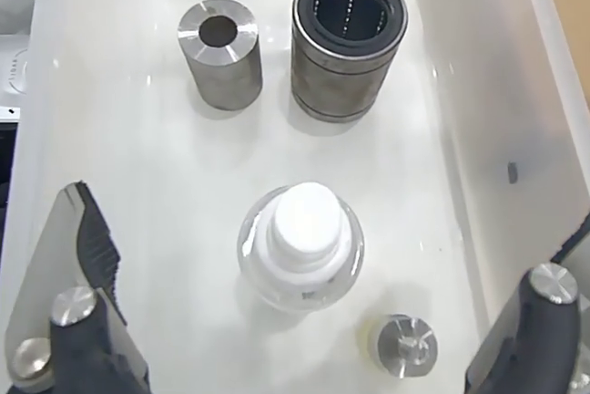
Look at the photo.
1. What is the length of the smaller steel cylinder seen at (220, 30) at its widest or tallest, whichever is longer? In millimeters, please. No need to be exact. Answer in JSON.
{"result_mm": 58}
2. In the real world, how wide is the smaller steel cylinder seen at (220, 30)? In millimeters, please. No need to be exact. Answer in JSON.
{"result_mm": 35}
3. How far does the smaller steel cylinder seen at (220, 30) lie from the point of view of this shot? In millimeters, please. No need to be exact. Answer in JSON.
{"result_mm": 213}
